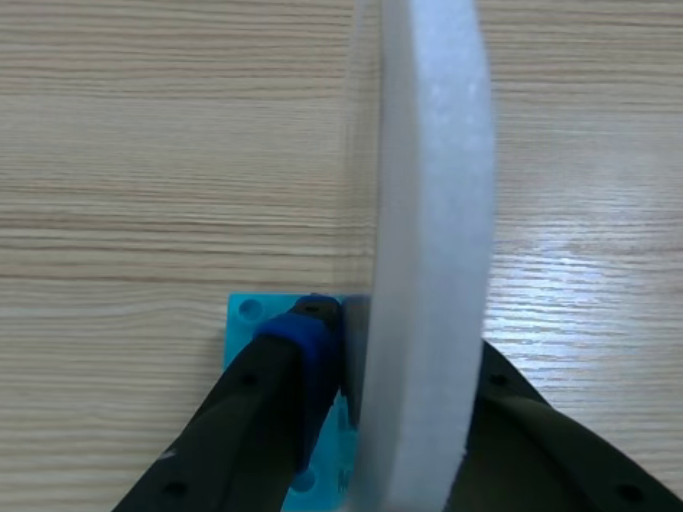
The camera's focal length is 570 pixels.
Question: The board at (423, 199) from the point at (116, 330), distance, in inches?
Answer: 5.7 inches

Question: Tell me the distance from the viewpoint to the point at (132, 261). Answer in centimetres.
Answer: 19.7 centimetres

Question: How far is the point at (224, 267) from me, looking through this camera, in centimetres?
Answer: 19.7 centimetres

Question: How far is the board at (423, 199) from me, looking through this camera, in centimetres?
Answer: 7.1 centimetres

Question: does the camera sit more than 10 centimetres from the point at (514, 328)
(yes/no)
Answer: yes

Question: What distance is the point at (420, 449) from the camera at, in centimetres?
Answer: 7.9 centimetres

